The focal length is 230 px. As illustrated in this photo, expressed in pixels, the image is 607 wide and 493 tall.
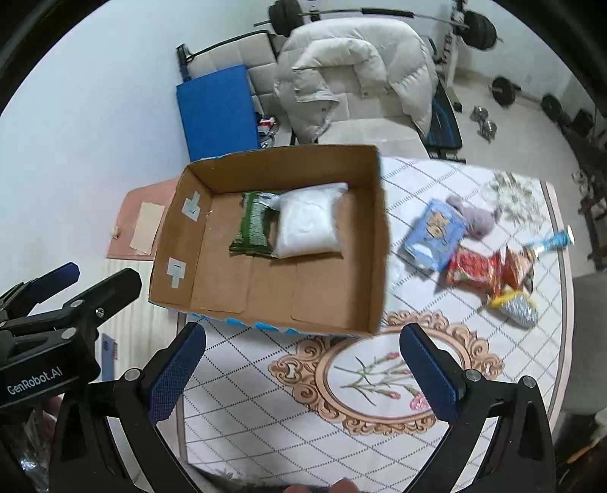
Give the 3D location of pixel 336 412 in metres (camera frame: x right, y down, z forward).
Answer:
(0.055, 0.244, 0.307)

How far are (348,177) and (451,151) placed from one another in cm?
119.2

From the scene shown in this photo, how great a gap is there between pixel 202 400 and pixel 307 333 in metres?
0.29

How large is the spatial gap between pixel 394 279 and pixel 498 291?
0.18 metres

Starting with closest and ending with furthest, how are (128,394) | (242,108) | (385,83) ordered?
1. (128,394)
2. (385,83)
3. (242,108)

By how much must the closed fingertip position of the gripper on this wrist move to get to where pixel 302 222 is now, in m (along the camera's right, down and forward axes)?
(0.000, -0.086, 0.201)

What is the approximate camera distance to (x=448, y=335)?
0.30 meters

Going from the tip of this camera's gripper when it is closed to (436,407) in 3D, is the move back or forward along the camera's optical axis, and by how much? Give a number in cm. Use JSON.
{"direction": "back", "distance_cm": 6.4}

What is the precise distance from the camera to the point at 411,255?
34.5cm

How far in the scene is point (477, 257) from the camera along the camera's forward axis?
11.39 inches

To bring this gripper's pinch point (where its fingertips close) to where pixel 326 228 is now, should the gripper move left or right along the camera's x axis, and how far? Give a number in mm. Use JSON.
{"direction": "right", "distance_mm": 33}

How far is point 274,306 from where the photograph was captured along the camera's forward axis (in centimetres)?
36.5

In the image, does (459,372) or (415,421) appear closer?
(459,372)

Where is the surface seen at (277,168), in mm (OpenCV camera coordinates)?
(-40, -145, 363)

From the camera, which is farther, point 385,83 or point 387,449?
point 385,83

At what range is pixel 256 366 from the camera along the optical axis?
35.3 centimetres

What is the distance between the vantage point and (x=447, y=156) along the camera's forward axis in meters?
1.09

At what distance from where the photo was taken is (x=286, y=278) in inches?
14.72

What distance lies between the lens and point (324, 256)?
0.37m

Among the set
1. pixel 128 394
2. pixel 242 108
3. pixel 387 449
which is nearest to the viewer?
pixel 128 394

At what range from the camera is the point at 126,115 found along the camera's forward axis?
48.2 centimetres

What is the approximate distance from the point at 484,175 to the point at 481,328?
0.30m

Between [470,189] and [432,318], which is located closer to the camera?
[432,318]

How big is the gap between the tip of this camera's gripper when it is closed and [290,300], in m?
0.24

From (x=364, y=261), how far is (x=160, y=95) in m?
0.90

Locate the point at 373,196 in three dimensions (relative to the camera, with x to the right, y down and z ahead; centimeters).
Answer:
(11.9, -10.2, 36.8)

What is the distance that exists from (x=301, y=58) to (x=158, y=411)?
2.721ft
